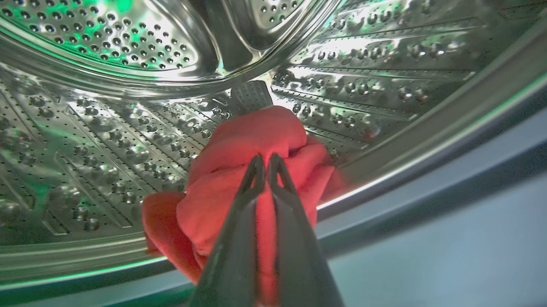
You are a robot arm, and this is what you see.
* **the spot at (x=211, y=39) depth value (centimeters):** 34.4
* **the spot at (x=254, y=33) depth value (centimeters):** 36.4
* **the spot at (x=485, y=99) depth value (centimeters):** 11.6
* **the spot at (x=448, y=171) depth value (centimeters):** 12.0
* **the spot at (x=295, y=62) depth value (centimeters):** 38.1
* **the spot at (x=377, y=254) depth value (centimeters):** 13.4
